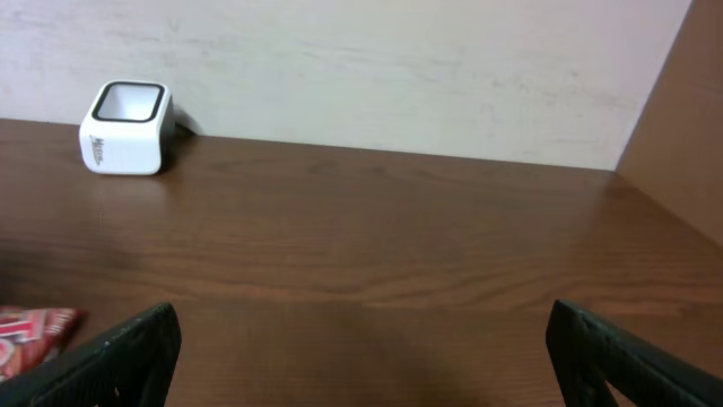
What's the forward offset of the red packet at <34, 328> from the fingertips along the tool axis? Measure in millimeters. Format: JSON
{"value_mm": 110}
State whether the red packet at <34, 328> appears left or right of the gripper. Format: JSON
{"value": "left"}
